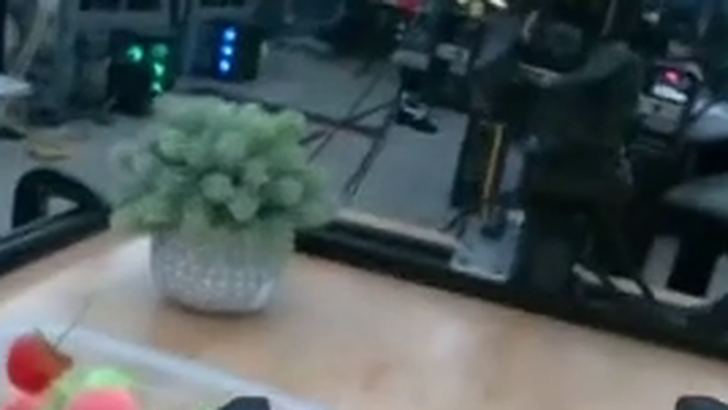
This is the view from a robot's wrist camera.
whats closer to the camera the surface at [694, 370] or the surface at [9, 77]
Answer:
surface at [694, 370]
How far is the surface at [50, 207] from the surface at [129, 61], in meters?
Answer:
3.48
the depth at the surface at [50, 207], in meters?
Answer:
0.71
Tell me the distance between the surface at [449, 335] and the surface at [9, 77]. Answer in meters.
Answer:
3.64
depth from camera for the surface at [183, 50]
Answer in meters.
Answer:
4.12
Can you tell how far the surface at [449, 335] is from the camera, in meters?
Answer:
0.65
